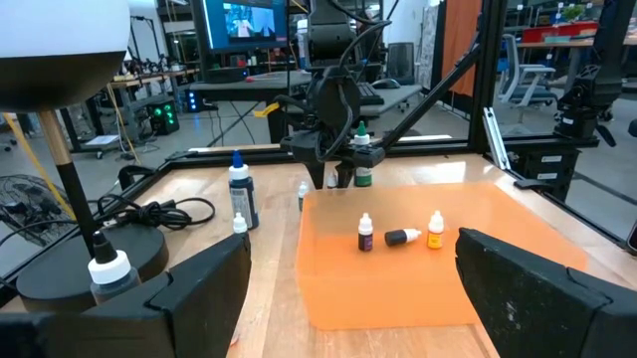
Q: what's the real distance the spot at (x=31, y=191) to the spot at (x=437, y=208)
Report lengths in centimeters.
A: 205.1 cm.
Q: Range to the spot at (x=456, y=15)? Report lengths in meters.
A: 3.734 m.
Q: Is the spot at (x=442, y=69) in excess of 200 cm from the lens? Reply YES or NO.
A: YES.
